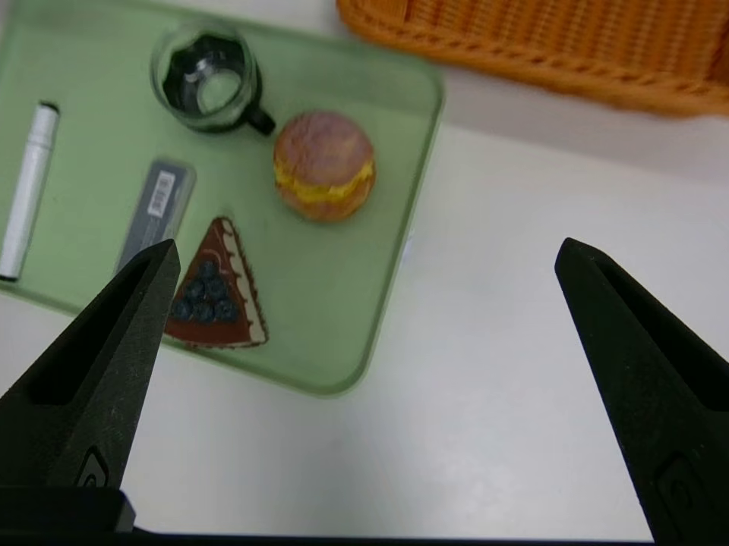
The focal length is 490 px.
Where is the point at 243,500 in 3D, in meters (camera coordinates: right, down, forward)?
(-0.093, 0.173, 0.366)

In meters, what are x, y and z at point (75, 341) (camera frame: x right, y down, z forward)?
(-0.049, 0.012, 0.080)

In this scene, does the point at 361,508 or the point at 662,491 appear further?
the point at 361,508

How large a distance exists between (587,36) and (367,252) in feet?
0.747

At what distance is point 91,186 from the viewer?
39.4cm

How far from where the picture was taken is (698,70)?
37.0 centimetres

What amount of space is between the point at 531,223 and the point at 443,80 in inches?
5.18

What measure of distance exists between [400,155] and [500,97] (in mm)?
90

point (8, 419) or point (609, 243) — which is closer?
point (8, 419)

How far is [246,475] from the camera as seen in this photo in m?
0.368

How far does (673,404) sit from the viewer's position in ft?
0.258

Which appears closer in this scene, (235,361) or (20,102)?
(235,361)

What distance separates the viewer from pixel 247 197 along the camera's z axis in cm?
38.8

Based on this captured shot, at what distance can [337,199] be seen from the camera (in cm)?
34.5

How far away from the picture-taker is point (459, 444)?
14.35 inches

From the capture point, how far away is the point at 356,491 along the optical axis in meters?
0.364

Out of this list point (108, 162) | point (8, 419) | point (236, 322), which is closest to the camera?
point (8, 419)

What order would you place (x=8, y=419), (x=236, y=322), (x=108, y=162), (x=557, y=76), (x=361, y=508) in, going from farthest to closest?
(x=108, y=162)
(x=361, y=508)
(x=236, y=322)
(x=557, y=76)
(x=8, y=419)

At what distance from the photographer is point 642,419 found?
0.285ft

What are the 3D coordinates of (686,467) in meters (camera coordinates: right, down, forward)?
(0.047, 0.029, 0.076)

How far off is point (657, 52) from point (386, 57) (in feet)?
0.641

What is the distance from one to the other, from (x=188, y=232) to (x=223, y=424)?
154 millimetres

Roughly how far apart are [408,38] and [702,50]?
22.3cm
